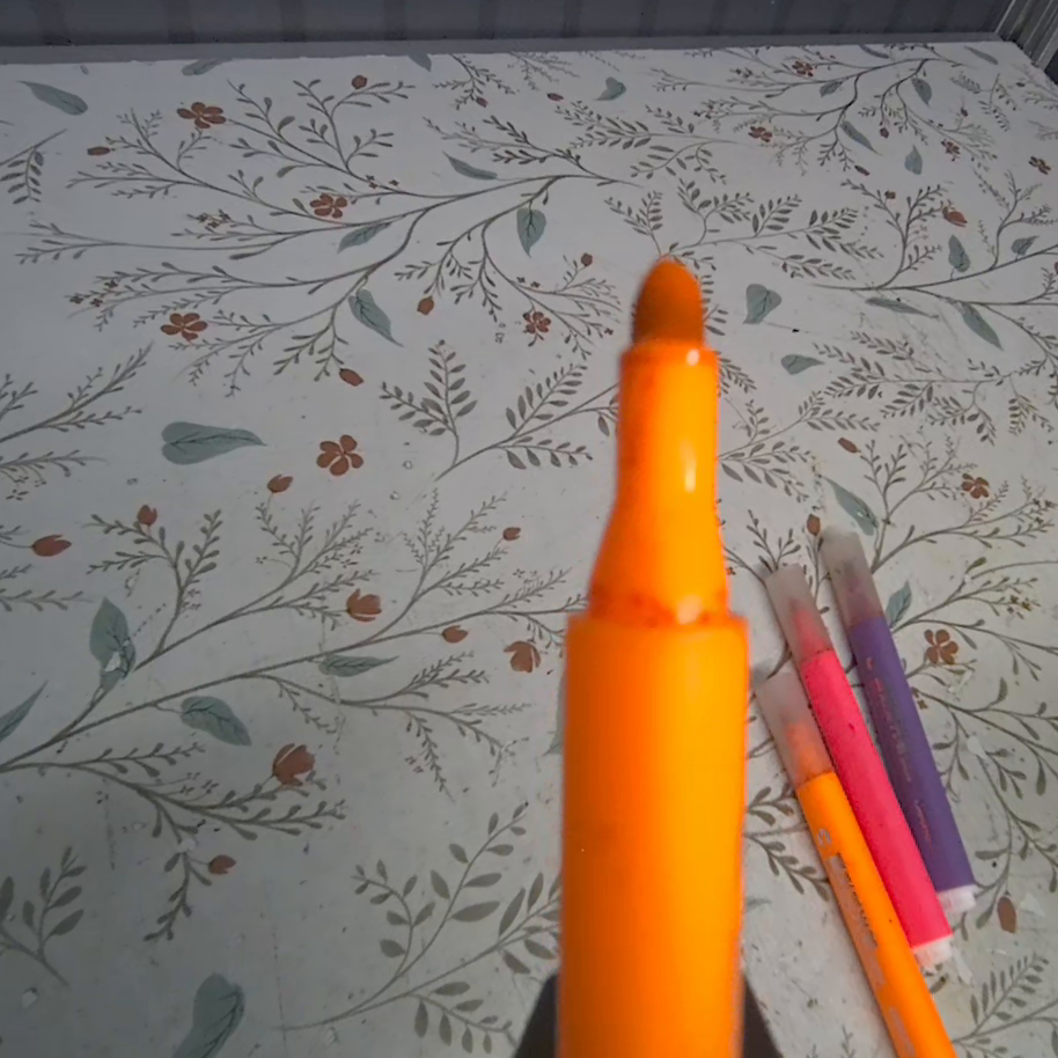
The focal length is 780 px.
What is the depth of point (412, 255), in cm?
34.9
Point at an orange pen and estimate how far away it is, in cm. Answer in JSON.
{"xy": [656, 639], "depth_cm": 5.7}
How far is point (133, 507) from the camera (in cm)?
26.0
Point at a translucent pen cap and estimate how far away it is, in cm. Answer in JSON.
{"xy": [780, 692], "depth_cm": 27.5}
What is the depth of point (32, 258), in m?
0.299
